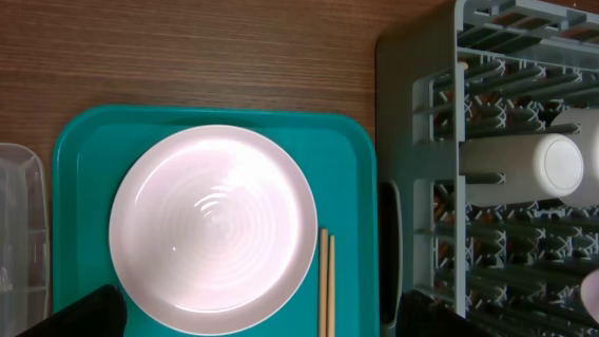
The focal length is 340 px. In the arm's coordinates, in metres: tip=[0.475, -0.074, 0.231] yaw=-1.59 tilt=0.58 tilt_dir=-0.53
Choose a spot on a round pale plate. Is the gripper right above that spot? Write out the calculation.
Round pale plate: pixel (213, 222)
Where the gripper would land: (183, 227)
Offset right in the image ≈ 0.027 m
Offset up in the image ≈ 0.005 m
Image right, in the arm's axes = (cos(yaw), sin(yaw)) = (cos(-1.59), sin(-1.59)) = (-0.019, -1.000)
Image up, in the arm's axes = (-sin(yaw), cos(yaw)) = (1.000, -0.019)
Move = offset right × image right + offset up × image up = 0.027 × (-0.019, -1.000) + 0.005 × (1.000, -0.019) = (0.004, -0.027) m
Goal = tip + move = (0.475, -0.074) + (0.004, -0.027) = (0.479, -0.101) m
Length of the move = √(0.004² + (-0.027)²) = 0.027 m
Lined up (within 0.02 m)? 0.027 ≥ 0.02, so no
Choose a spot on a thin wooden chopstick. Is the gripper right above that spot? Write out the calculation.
Thin wooden chopstick: pixel (323, 231)
Where the gripper would land: (183, 227)
Offset right in the image ≈ 0.138 m
Offset up in the image ≈ -0.006 m
Image right, in the arm's axes = (cos(yaw), sin(yaw)) = (cos(-1.59), sin(-1.59)) = (-0.019, -1.000)
Image up, in the arm's axes = (-sin(yaw), cos(yaw)) = (1.000, -0.019)
Move = offset right × image right + offset up × image up = 0.138 × (-0.019, -1.000) + (-0.006) × (1.000, -0.019) = (-0.009, -0.138) m
Goal = tip + move = (0.475, -0.074) + (-0.009, -0.138) = (0.466, -0.212) m
Length of the move = √((-0.009)² + (-0.138)²) = 0.138 m
Lined up (within 0.02 m)? 0.138 ≥ 0.02, so no
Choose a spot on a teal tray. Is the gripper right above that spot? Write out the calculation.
Teal tray: pixel (112, 133)
Where the gripper would land: (183, 227)
Offset right in the image ≈ -0.064 m
Offset up in the image ≈ 0.082 m
Image right, in the arm's axes = (cos(yaw), sin(yaw)) = (cos(-1.59), sin(-1.59)) = (-0.019, -1.000)
Image up, in the arm's axes = (-sin(yaw), cos(yaw)) = (1.000, -0.019)
Move = offset right × image right + offset up × image up = -0.064 × (-0.019, -1.000) + 0.082 × (1.000, -0.019) = (0.083, 0.062) m
Goal = tip + move = (0.475, -0.074) + (0.083, 0.062) = (0.558, -0.012) m
Length of the move = √(0.083² + 0.062²) = 0.104 m
Lined up (within 0.02 m)? 0.104 ≥ 0.02, so no
